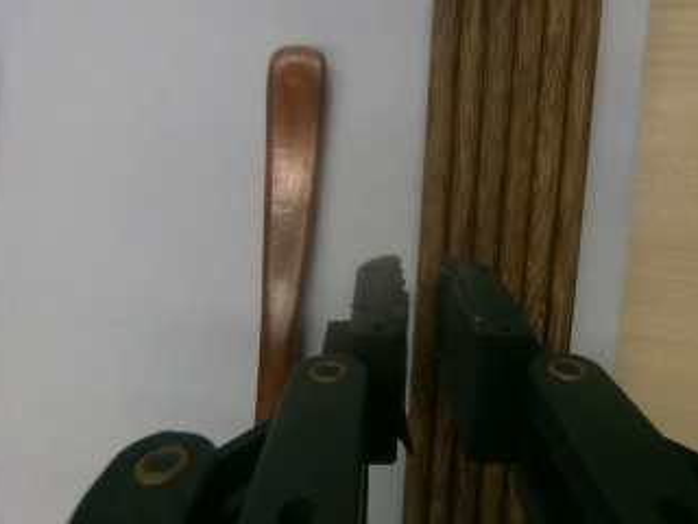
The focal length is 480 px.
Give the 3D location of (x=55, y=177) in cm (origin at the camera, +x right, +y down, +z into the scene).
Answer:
(-8.4, -2.4, 14.1)

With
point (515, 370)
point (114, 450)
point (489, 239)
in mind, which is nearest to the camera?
point (515, 370)

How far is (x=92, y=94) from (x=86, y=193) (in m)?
0.028

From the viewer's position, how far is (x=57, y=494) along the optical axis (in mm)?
139

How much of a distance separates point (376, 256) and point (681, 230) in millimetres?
92

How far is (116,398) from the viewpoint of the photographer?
0.448 feet

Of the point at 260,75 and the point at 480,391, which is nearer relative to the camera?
the point at 480,391

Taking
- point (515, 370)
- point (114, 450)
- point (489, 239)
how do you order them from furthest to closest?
point (114, 450)
point (489, 239)
point (515, 370)

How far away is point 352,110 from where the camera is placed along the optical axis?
0.128 m

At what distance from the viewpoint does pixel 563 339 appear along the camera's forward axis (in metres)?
0.114

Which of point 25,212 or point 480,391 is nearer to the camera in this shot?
point 480,391

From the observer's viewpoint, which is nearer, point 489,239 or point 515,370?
point 515,370

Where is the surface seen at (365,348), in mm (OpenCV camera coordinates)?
(3, 14, 75)

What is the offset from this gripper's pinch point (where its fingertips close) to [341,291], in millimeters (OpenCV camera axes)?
(-18, 1, 16)

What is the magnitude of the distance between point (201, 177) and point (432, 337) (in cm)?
7.8

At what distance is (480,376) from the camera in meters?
0.073

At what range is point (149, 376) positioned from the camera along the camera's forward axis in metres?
0.135

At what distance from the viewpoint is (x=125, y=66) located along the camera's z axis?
0.139 m

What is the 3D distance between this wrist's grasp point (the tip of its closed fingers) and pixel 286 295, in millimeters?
34

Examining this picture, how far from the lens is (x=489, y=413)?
0.243 ft

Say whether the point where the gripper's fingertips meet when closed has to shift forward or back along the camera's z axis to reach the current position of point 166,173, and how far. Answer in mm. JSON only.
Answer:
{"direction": "forward", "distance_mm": 24}

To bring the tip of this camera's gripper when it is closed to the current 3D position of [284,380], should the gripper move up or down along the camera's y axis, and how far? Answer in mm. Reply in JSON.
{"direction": "down", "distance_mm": 24}

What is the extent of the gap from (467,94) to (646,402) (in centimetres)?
10.4

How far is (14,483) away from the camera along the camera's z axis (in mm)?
141

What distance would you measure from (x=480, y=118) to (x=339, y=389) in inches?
3.29

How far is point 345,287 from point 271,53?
6.8 cm

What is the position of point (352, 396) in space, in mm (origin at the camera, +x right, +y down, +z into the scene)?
(1, 18, 64)
